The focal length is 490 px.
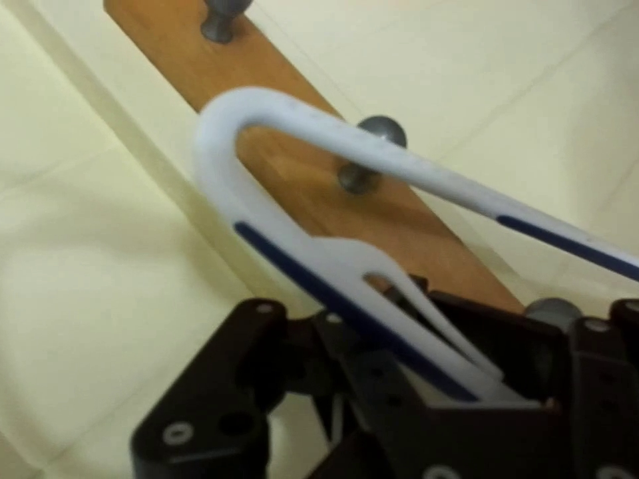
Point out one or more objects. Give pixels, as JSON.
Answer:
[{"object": "white hanger", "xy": [281, 233]}]

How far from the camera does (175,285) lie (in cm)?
17.9

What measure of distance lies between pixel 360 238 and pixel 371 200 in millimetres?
17

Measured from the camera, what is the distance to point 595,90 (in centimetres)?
37.2

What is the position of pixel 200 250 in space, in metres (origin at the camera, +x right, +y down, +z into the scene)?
(-0.046, 0.004, 0.188)

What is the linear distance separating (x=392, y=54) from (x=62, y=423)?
25.9 centimetres

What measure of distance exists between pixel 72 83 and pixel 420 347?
0.18m

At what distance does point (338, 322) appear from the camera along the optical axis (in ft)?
0.40

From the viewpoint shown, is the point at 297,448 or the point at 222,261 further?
the point at 222,261

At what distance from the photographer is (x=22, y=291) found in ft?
0.53

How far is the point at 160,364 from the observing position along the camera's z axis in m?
0.17

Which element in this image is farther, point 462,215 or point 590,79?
point 590,79

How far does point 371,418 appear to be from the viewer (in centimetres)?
8.2

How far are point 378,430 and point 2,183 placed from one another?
0.537 feet

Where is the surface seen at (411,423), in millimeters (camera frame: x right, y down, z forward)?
(15, 30, 80)

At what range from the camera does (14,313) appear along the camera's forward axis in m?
0.16

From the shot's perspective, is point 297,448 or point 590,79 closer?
point 297,448

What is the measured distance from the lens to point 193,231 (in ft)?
0.62
